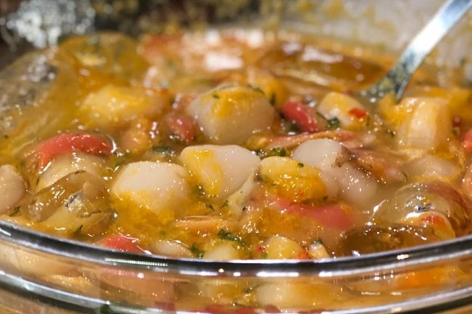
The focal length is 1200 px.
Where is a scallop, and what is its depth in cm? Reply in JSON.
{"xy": [121, 105], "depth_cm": 39.7}
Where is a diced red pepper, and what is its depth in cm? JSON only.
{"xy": [317, 213], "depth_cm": 33.3}
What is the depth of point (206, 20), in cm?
50.5
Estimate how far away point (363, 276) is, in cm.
27.7
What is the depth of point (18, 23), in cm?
45.1
